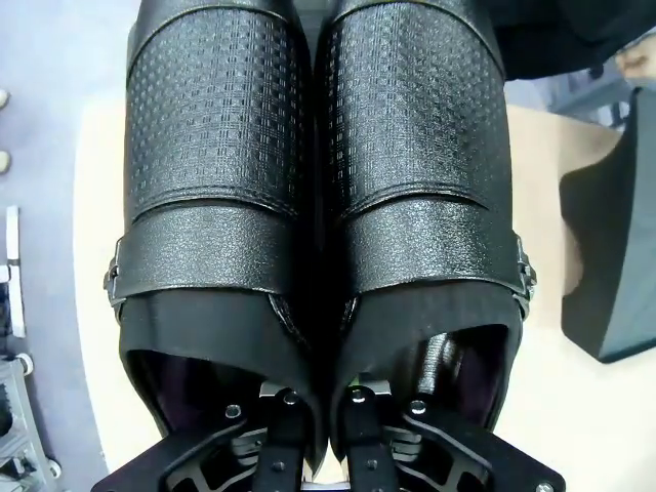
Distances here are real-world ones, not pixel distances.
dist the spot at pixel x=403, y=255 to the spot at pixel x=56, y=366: 1.59 metres.
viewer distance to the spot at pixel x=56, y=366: 1.15 metres.
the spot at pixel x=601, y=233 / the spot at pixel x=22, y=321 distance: 1.72 metres.
